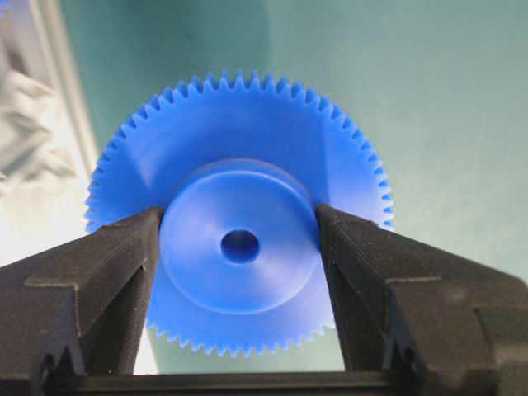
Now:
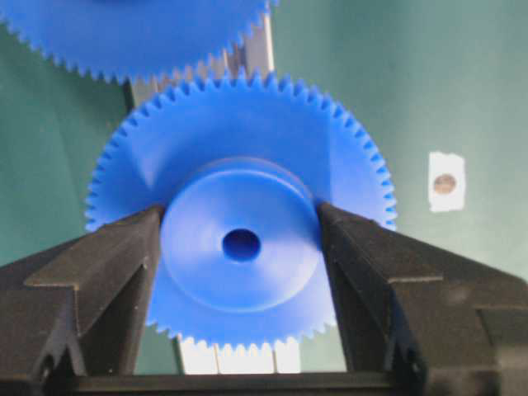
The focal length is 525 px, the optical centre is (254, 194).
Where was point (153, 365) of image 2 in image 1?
hidden
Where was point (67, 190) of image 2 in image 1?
out of view
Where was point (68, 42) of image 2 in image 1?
out of view
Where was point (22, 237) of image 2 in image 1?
out of view
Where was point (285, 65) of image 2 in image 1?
[97, 50]
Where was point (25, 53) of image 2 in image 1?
out of view
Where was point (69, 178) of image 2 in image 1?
out of view
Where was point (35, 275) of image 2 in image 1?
on the gripper
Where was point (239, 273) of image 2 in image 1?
moved
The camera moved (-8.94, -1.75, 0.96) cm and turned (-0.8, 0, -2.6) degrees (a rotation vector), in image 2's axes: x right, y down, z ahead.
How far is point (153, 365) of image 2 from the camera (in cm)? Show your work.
In image 1: hidden, so can't triangulate
Depth by eye ≈ 32.0 cm
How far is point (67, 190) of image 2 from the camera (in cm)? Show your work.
In image 1: out of view, so can't triangulate
Depth by eye ≈ 27.7 cm
